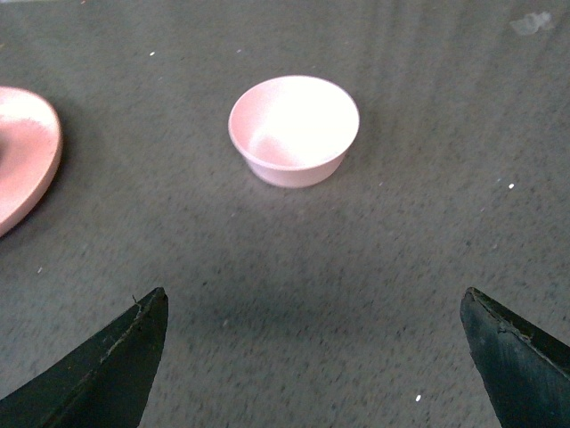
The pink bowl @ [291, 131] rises 4.8 cm from the table.
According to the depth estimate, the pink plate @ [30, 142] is 38.7 cm from the camera.
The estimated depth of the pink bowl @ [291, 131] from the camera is 38.0 cm.
